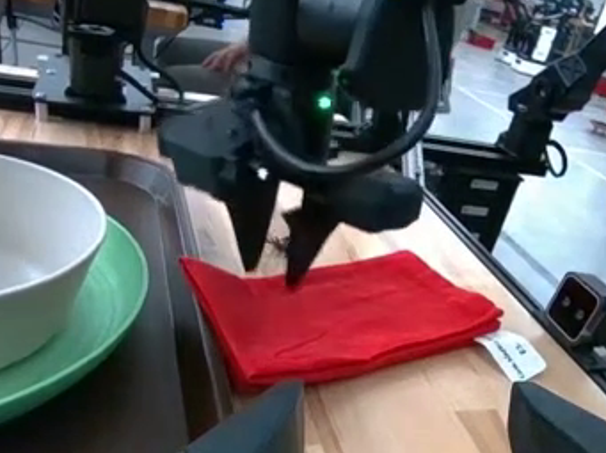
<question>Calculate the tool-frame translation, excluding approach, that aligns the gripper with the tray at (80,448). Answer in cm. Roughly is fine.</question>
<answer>left 15 and down 10</answer>
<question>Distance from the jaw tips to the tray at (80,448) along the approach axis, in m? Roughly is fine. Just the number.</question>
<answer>0.14</answer>
